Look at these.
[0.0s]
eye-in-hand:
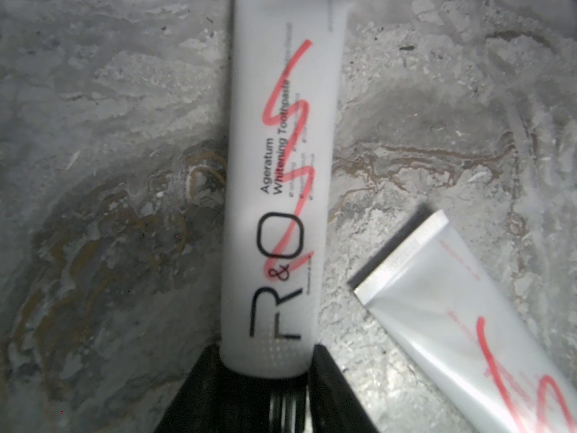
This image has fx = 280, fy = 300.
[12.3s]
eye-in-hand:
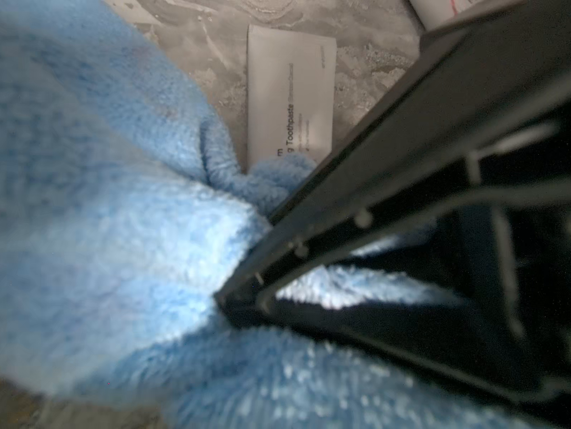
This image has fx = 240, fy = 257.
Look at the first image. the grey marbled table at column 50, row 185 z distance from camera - 3.8 inches
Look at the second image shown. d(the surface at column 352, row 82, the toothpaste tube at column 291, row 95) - 1.6 inches
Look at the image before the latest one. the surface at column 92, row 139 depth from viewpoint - 3.9 inches
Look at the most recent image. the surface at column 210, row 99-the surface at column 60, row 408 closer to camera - the surface at column 60, row 408
